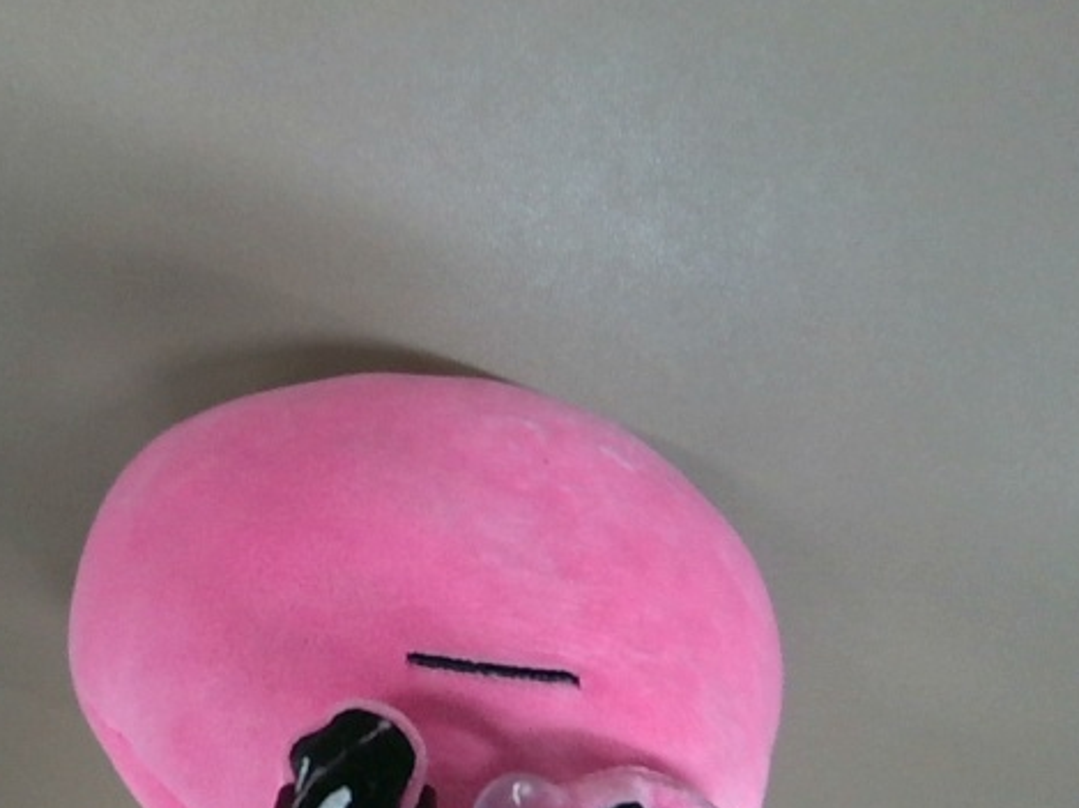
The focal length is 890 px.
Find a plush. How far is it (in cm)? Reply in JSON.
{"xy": [442, 581], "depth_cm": 19.1}
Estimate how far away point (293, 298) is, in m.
0.268
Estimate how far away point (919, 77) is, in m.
0.252
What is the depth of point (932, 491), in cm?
29.3
